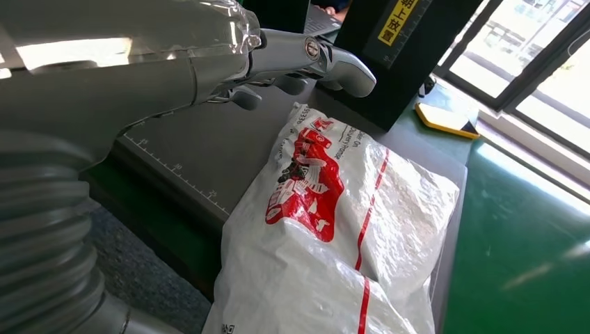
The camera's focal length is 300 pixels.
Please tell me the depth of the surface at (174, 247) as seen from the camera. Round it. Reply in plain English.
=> The scene depth at the surface at (174, 247) is 27 cm.
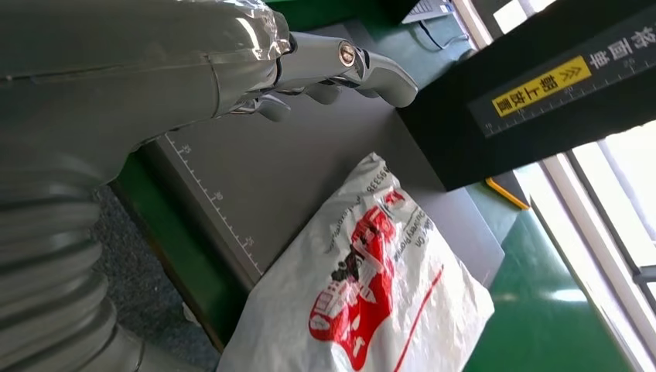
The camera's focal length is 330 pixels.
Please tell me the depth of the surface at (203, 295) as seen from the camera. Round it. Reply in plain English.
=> The scene depth at the surface at (203, 295) is 27 cm.
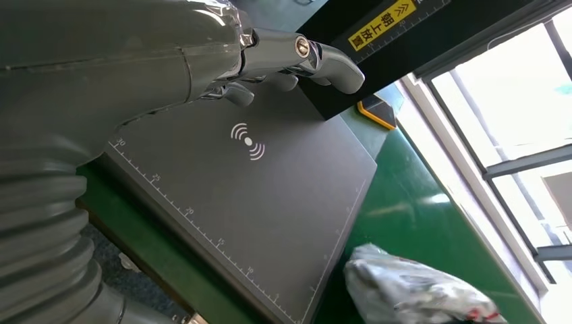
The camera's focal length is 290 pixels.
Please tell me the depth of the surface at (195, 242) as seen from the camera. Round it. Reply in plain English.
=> The scene depth at the surface at (195, 242) is 29 cm.
